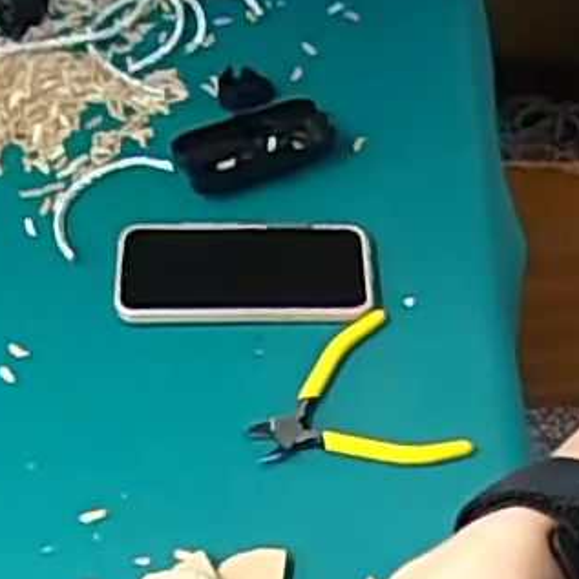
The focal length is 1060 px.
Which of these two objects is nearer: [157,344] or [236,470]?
[236,470]

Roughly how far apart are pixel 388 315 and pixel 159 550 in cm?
21.1

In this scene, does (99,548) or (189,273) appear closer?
(99,548)

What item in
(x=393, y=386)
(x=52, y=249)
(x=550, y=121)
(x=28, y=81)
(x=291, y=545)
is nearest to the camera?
(x=291, y=545)

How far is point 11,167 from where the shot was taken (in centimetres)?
76.3

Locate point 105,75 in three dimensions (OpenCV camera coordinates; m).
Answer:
(-0.136, -0.157, 0.819)

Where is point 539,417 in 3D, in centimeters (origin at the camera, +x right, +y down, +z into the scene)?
(35.3, 17.9, 146.6)

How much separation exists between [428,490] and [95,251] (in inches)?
10.92

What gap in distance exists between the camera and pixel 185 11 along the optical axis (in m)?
0.867

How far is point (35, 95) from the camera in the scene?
2.607 feet

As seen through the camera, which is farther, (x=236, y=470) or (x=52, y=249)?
(x=52, y=249)

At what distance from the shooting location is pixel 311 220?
0.716m

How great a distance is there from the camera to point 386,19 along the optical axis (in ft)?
2.831

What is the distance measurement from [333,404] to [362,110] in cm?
25.7

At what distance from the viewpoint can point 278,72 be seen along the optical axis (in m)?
0.819

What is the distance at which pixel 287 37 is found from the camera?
84.5 centimetres

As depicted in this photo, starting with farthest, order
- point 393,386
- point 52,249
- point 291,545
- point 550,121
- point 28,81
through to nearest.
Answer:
point 550,121, point 28,81, point 52,249, point 393,386, point 291,545

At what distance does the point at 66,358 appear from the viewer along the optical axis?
0.660m

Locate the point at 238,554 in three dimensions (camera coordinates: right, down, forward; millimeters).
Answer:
(-28, 143, 564)

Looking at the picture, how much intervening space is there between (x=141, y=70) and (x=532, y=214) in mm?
499

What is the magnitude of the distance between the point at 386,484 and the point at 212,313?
158 mm

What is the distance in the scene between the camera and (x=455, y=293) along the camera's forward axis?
69.3cm

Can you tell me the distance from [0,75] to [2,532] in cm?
37.7
